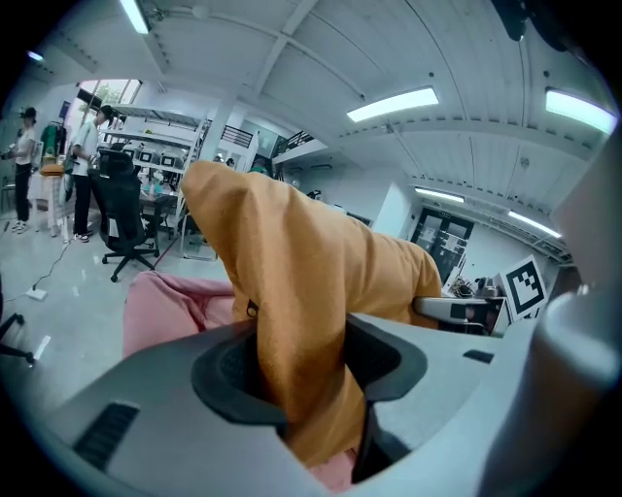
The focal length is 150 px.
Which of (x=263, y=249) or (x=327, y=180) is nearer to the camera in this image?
(x=263, y=249)

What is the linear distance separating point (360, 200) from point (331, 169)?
179.8cm

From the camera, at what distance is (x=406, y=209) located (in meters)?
3.840

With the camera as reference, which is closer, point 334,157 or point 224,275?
point 224,275

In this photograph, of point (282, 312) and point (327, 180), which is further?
point (327, 180)

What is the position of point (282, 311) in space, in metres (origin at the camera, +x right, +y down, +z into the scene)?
(-0.016, 0.038, 0.080)

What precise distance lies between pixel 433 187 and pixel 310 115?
3.346 metres

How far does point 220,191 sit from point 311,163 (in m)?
6.148

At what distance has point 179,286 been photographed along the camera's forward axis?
19.7 centimetres

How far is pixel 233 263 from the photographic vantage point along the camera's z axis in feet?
0.311

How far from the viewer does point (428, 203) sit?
155.75 inches

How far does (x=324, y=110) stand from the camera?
2.111m

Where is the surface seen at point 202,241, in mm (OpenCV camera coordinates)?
(-1792, -83, 2151)

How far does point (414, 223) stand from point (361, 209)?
8.004 ft

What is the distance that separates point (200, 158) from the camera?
196.1 cm

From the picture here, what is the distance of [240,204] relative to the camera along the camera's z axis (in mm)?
86

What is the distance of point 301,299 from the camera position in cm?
8.7

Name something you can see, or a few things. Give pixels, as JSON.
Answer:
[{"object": "pink seat", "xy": [175, 305]}]
